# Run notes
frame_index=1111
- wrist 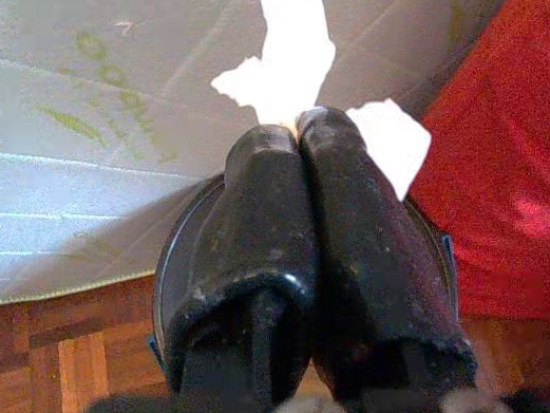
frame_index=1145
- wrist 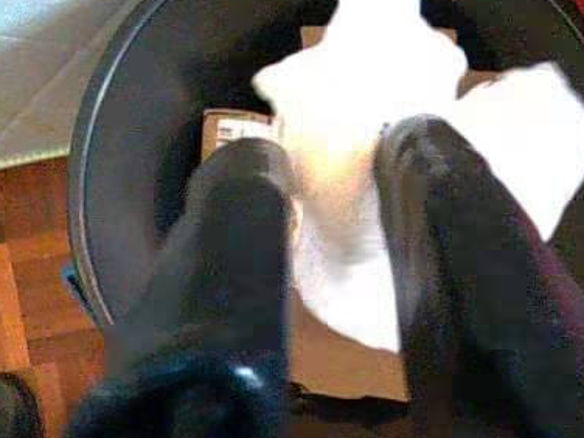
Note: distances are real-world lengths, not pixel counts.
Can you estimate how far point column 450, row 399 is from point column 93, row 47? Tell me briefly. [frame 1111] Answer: The distance is about 27.1cm.
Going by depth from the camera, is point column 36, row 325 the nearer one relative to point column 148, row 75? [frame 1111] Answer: No
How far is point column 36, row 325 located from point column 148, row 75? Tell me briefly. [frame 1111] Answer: Straight line: 63.8cm.
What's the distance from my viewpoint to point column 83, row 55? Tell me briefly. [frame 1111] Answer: 26.4cm.
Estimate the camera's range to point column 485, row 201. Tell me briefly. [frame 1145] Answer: Approximately 6.9cm.
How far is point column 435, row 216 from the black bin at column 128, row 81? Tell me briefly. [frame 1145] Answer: It comes to 31.5cm.
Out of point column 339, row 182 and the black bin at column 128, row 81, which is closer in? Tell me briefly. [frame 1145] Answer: I'd say point column 339, row 182.
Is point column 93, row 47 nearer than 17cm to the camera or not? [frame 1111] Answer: No
